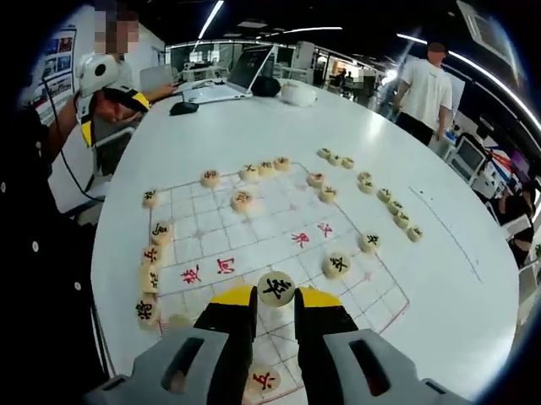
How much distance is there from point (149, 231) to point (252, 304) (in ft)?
0.56

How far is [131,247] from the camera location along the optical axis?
0.16 m

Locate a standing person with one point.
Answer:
[427, 89]

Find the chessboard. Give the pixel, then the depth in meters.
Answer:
[254,228], 0.203 meters

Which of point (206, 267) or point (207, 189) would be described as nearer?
point (206, 267)

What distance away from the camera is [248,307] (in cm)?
7.9

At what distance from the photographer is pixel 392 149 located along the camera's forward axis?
0.46 m

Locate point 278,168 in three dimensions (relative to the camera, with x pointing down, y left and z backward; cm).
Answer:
(-5.9, -0.5, -28.8)

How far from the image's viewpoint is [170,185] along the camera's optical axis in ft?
0.78

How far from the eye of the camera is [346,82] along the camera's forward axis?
4.43 m

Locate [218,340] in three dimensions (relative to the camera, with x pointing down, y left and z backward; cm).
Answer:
(5.3, 2.2, -5.2)

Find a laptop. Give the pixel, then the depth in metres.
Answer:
(245, 72), 0.629 metres

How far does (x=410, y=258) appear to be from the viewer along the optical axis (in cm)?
19.2

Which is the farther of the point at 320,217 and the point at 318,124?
the point at 318,124

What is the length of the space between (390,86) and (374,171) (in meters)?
5.33

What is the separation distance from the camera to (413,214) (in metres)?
0.26

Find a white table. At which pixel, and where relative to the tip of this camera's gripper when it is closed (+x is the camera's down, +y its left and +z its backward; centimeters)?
[228, 126], offset (-24.5, 12.6, -27.1)

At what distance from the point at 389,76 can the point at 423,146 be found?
16.307ft

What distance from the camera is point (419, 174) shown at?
380 millimetres

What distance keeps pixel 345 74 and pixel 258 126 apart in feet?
20.20

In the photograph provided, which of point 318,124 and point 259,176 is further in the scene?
point 318,124
